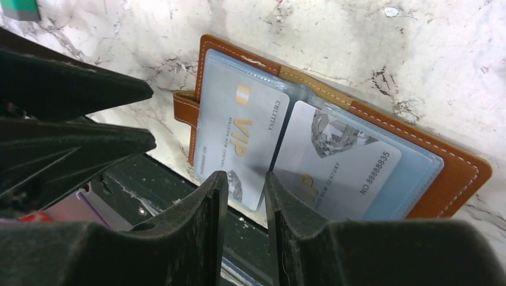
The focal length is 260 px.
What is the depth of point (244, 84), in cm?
14.3
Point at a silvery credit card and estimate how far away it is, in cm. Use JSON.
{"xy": [334, 166], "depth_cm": 12.8}
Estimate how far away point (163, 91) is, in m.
0.208
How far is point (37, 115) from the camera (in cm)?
16.1
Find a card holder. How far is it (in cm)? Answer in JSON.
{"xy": [466, 172], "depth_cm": 10.2}
